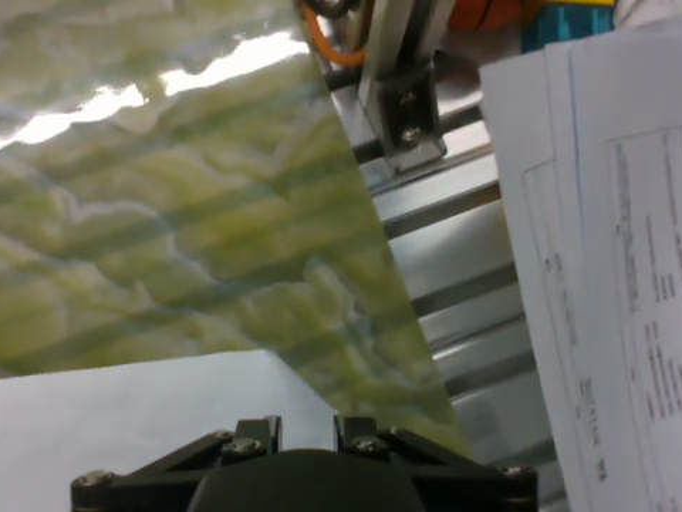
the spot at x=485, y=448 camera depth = 29.3 cm
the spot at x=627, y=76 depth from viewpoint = 27.9 cm
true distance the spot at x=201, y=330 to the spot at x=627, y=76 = 21.7 cm
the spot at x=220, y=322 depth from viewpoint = 29.3 cm
